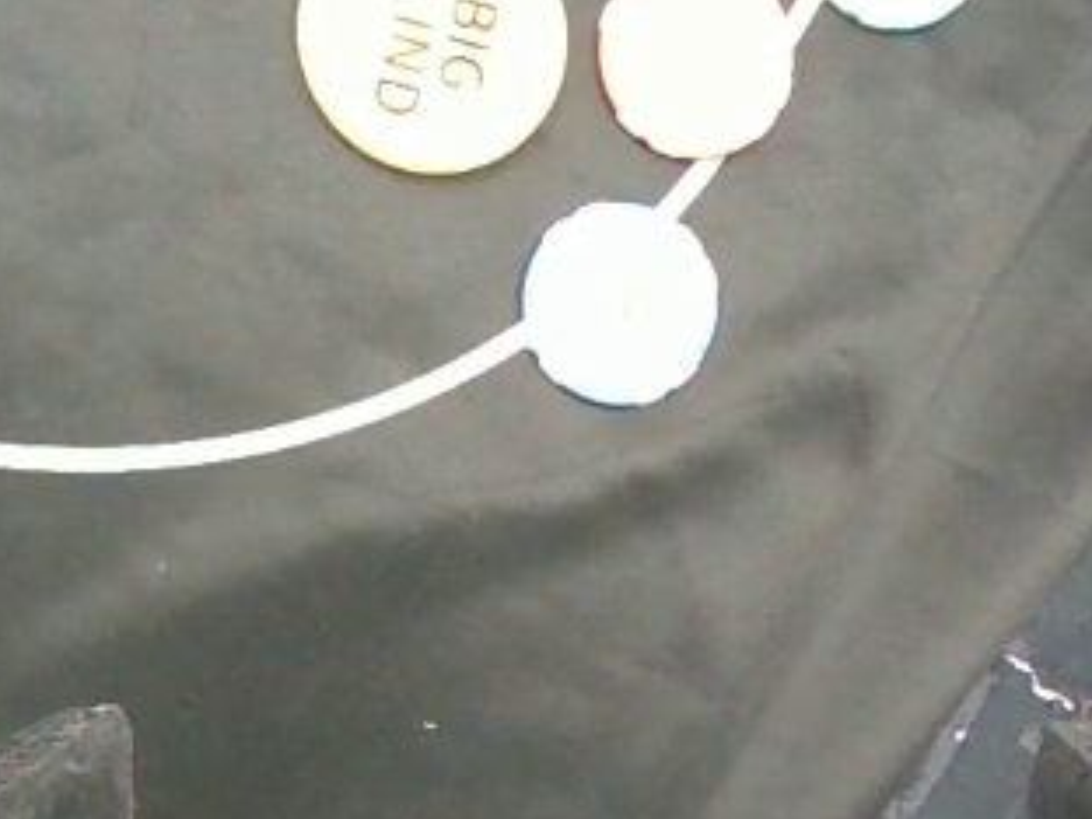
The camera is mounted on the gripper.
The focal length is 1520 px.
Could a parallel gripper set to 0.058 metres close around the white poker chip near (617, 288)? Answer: Yes.
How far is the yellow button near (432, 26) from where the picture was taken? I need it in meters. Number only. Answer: 0.283
